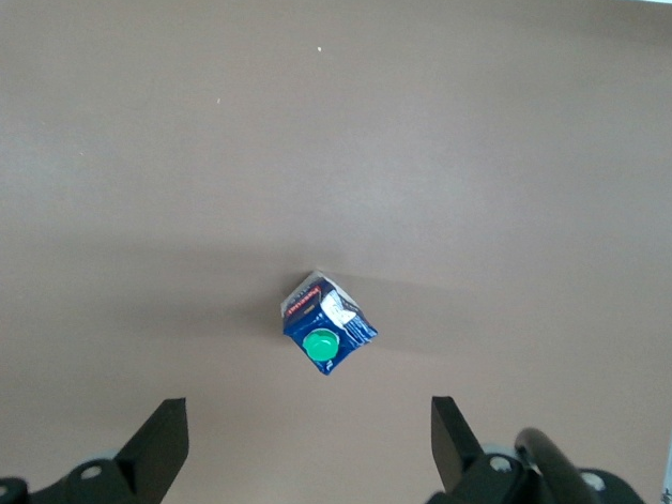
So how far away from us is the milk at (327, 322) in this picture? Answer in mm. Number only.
408
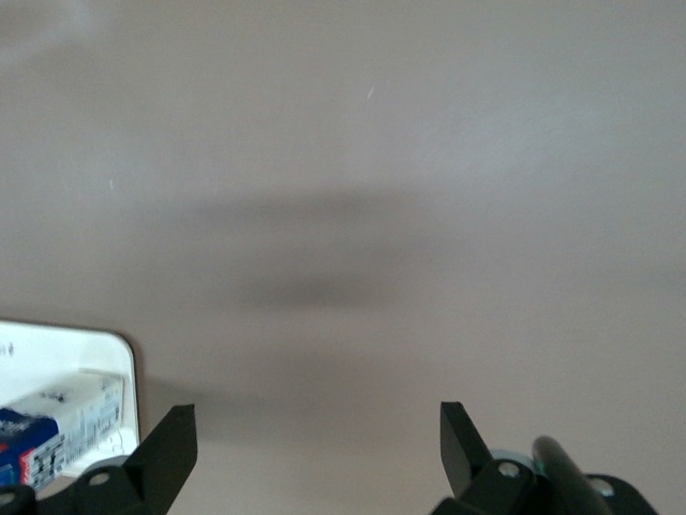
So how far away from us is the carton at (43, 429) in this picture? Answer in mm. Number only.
425
